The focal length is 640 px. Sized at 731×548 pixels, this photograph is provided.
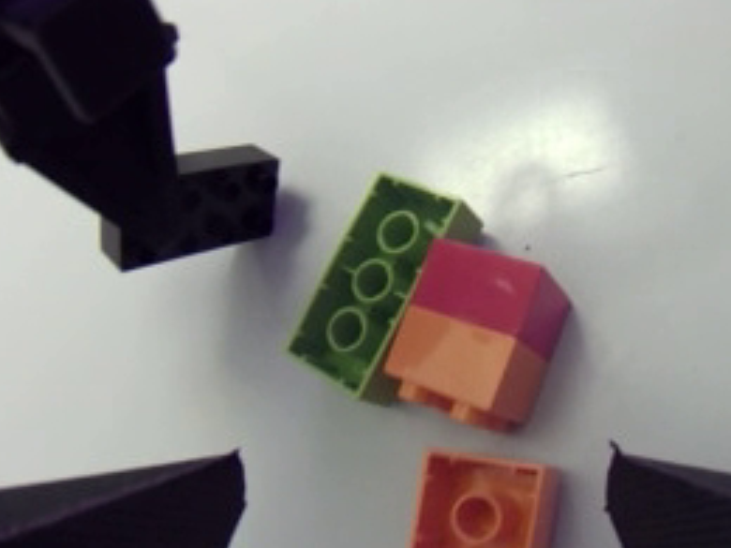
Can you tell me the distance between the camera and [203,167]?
8.20 inches

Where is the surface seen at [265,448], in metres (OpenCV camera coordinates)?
(-0.035, 0.059, 0.211)

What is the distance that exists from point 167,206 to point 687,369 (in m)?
0.15

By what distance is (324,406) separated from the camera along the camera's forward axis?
204 millimetres

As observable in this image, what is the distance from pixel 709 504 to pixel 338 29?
0.24m

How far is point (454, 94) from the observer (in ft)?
0.71

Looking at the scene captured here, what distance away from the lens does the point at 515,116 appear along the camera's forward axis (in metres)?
0.20

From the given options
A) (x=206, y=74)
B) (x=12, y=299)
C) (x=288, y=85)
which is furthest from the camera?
(x=12, y=299)

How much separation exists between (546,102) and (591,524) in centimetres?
13.1

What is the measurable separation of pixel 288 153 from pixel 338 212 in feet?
0.13

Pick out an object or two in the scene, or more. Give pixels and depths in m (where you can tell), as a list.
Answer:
- loose orange brick (482,521): 0.151 m
- black brick (192,206)

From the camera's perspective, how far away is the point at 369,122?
0.766ft

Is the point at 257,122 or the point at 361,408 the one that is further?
the point at 257,122

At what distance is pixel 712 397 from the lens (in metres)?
0.14

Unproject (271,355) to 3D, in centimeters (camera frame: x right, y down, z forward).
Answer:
(-3.3, 2.8, 22.2)

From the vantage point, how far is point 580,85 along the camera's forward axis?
19.4 centimetres

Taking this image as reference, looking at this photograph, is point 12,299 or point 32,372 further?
point 12,299

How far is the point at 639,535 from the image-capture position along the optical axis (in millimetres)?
94
